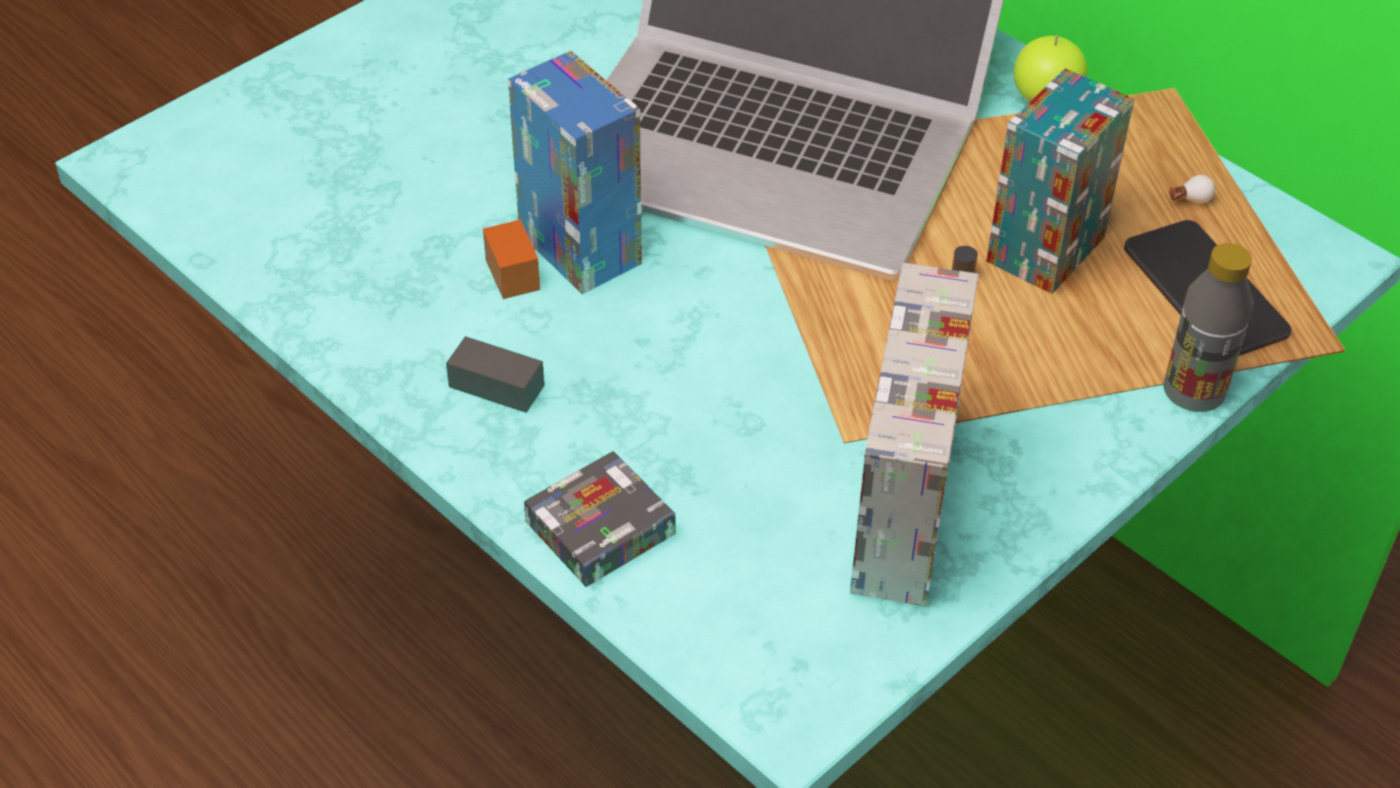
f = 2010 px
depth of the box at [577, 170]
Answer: 1.6 m
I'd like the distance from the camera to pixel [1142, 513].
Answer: 2.6 m
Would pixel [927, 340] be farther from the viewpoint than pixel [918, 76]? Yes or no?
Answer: no
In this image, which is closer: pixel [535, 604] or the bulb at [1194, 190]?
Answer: the bulb at [1194, 190]
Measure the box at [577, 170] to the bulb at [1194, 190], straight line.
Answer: 0.6 m
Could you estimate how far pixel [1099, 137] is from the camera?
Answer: 1.6 m
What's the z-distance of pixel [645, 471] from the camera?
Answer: 1.6 m
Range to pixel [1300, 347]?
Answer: 1.7 m
